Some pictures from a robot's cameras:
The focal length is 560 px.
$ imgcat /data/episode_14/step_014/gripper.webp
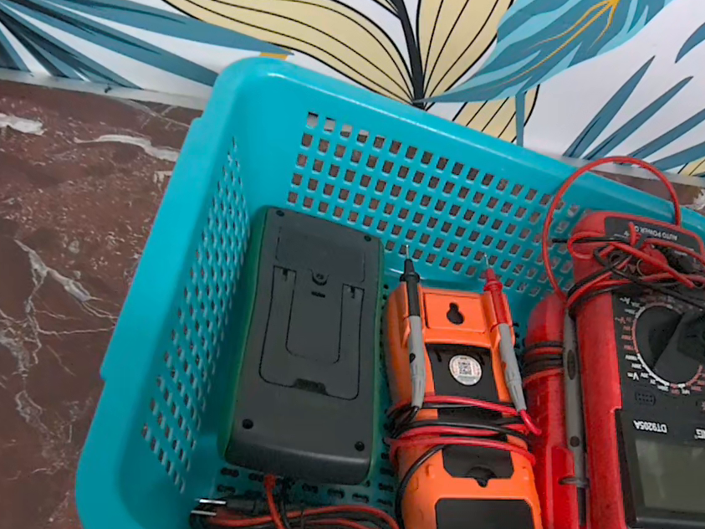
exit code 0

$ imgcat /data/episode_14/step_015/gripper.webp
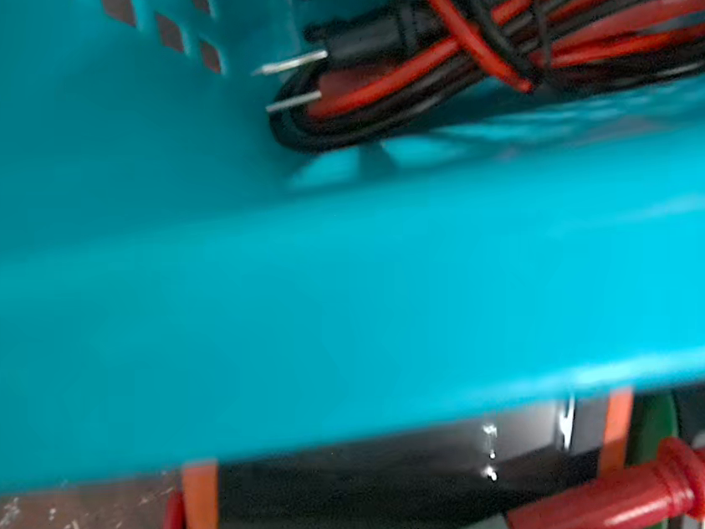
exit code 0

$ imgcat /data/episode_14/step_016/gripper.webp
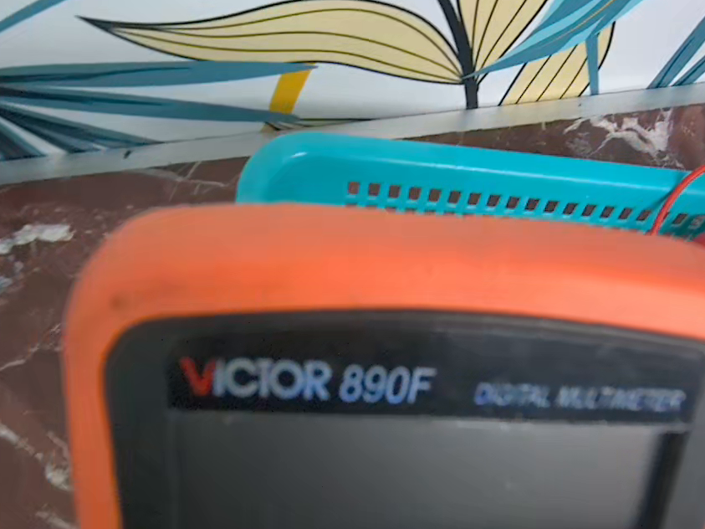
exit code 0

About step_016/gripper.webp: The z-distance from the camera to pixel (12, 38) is 335 millimetres.
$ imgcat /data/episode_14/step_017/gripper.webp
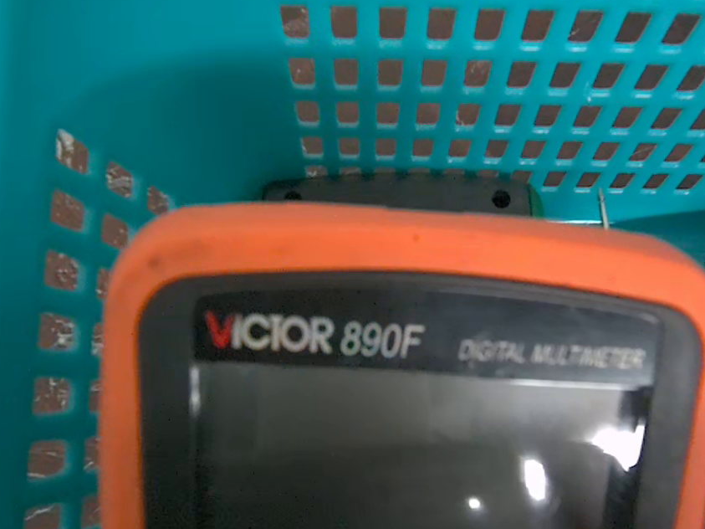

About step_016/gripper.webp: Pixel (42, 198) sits 373 millimetres from the camera.
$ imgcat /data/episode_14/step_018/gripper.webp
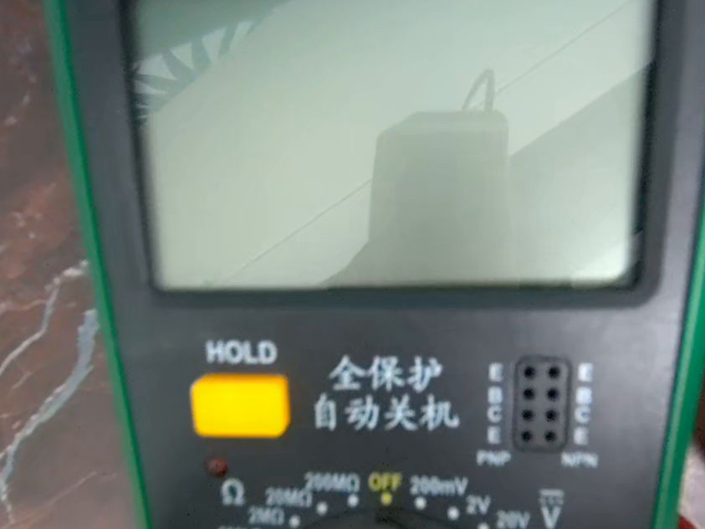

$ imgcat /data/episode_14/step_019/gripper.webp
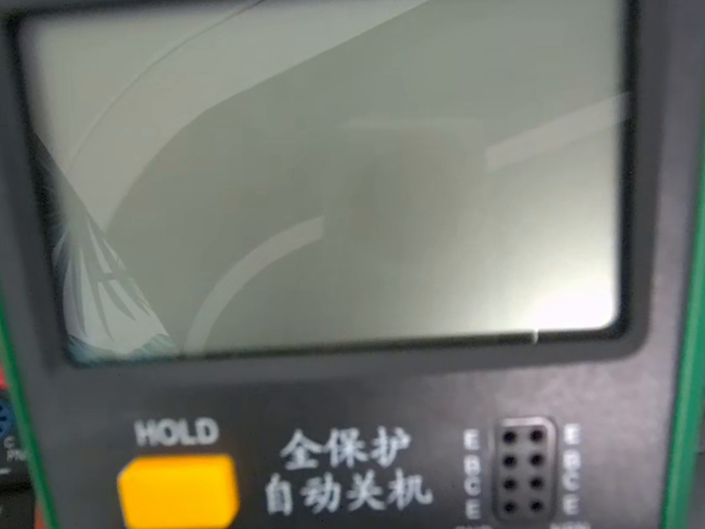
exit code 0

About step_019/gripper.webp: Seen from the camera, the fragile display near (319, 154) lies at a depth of 58 millimetres.
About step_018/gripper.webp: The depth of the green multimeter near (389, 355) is 73 millimetres.
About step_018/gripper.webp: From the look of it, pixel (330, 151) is 72 millimetres from the camera.
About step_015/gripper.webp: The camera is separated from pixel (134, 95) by 87 millimetres.
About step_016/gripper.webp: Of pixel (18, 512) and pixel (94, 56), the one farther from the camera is pixel (94, 56).
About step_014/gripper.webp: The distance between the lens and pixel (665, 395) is 300 millimetres.
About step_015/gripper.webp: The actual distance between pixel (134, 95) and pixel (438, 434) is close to 70 millimetres.
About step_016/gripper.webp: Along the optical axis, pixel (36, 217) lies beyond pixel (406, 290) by 313 millimetres.
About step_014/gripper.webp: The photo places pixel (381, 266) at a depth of 377 millimetres.
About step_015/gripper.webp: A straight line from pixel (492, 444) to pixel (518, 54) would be 67 millimetres long.
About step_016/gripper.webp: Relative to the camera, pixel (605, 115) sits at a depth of 452 millimetres.
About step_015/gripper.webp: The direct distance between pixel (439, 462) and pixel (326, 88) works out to 72 millimetres.
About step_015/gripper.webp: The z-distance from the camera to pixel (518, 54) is 108 millimetres.
